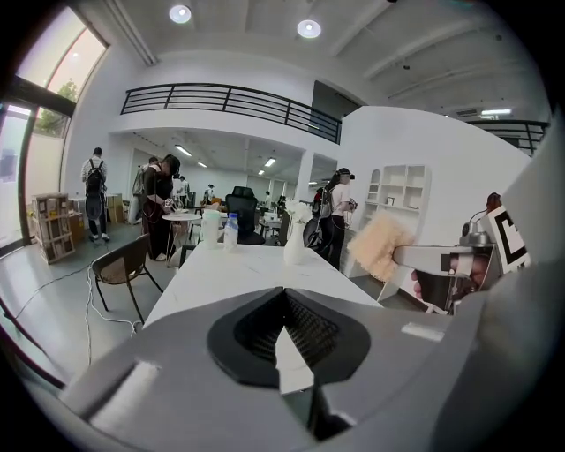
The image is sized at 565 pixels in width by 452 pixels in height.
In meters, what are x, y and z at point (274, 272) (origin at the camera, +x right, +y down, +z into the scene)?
(-0.030, 0.207, 0.544)

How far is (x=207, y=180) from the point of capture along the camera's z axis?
5.10 meters

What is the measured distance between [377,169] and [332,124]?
2.35 meters

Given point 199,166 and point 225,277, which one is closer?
point 225,277

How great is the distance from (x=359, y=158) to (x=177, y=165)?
3337 millimetres

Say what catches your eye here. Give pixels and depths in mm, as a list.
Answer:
- scrubber [381,247]: 152 mm

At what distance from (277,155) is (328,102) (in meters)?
2.42

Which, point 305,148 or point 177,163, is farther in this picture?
point 305,148

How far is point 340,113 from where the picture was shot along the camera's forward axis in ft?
11.02

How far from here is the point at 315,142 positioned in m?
3.16

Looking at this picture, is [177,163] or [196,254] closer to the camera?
[196,254]

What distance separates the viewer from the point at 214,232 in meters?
0.64

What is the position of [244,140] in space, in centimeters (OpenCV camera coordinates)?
(-103.7, -231.8, 330.4)

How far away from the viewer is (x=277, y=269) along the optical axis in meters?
0.57

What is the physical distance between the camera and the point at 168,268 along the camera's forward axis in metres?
1.39

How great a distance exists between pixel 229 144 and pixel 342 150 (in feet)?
10.75

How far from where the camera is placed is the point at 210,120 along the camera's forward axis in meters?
2.35

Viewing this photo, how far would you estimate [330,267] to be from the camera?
0.67m
